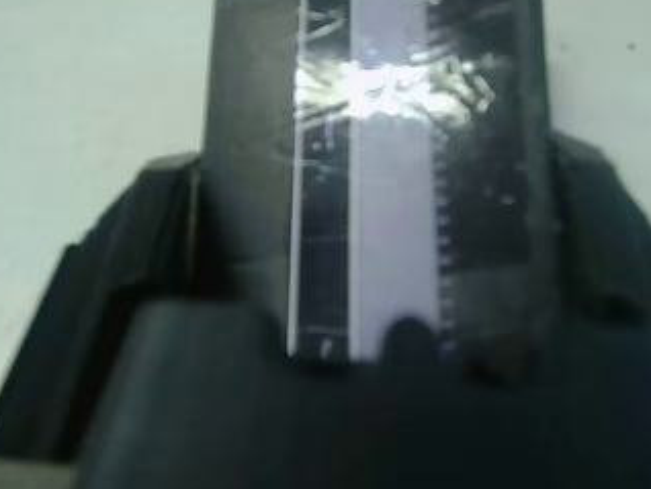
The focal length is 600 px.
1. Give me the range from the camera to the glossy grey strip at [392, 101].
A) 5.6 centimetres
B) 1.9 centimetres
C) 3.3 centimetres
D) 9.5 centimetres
D) 9.5 centimetres
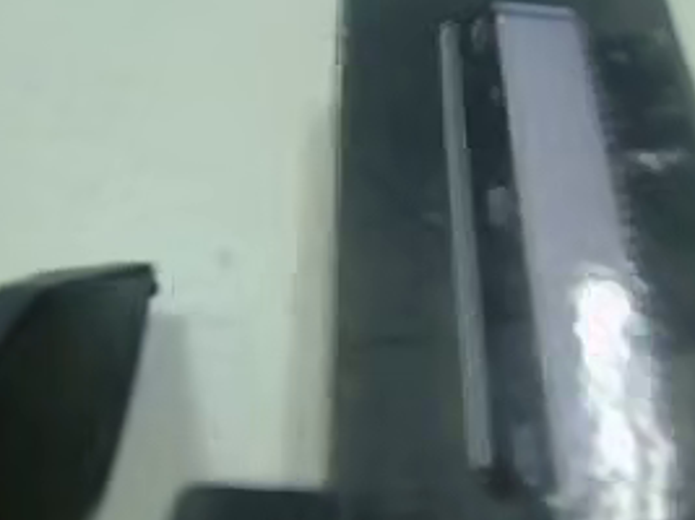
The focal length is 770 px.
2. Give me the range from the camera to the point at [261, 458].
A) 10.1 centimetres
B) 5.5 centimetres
A) 10.1 centimetres
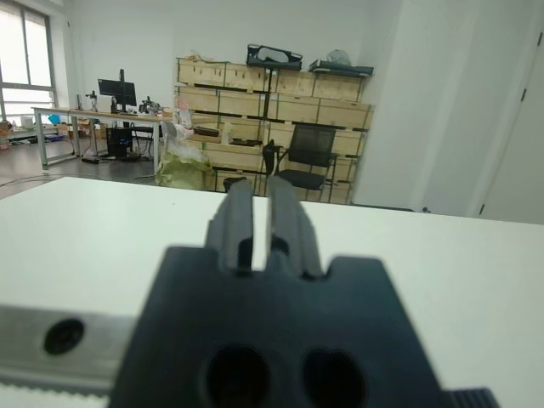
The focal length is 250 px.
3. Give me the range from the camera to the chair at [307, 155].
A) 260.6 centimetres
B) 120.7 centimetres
A) 260.6 centimetres
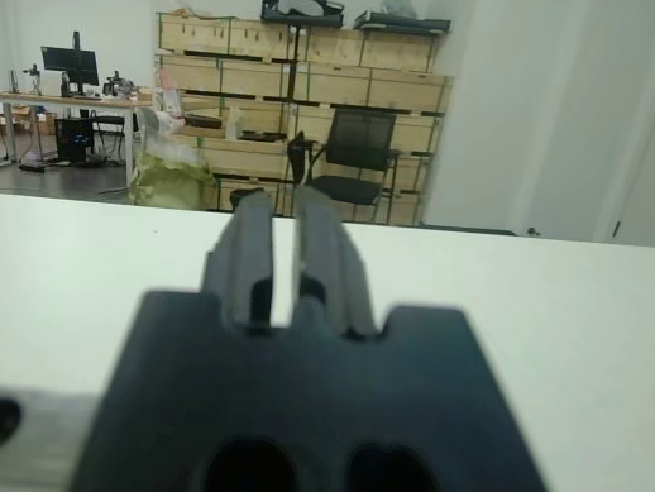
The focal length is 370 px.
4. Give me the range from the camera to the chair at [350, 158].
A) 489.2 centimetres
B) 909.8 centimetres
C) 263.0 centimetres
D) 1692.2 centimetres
C) 263.0 centimetres
